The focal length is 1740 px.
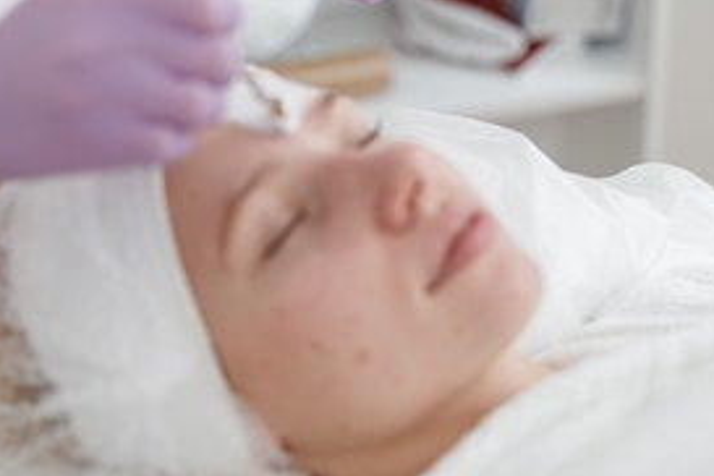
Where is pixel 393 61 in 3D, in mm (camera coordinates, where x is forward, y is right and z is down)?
(2419, 51, -246)

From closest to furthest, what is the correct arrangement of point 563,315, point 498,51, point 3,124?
point 3,124, point 563,315, point 498,51

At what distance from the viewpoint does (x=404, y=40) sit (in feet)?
8.06

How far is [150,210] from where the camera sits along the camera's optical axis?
1.08 metres

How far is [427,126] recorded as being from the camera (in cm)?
141

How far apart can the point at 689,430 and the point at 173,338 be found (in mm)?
328

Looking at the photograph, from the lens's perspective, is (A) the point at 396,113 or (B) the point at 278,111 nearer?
(B) the point at 278,111

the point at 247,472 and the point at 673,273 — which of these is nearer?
the point at 247,472

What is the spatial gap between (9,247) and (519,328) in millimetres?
330

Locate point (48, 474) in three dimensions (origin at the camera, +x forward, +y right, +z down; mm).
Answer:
(1132, -197, 151)

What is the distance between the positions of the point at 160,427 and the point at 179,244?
0.39ft

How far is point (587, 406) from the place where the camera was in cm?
114

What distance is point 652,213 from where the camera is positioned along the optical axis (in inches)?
56.8

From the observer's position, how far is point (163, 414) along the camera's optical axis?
1.09 metres

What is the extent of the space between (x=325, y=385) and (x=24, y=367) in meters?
0.19

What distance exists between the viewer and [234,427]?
1.11 metres

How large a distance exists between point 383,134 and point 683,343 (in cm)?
28

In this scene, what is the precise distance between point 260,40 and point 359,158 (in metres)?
1.10

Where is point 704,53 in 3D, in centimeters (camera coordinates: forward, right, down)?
(258, 52, -27)

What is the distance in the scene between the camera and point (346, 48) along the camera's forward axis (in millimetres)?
2400

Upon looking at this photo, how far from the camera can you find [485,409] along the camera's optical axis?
3.83 ft

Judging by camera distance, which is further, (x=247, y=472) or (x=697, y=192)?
(x=697, y=192)

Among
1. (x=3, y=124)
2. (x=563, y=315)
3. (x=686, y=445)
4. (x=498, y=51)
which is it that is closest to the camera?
(x=3, y=124)
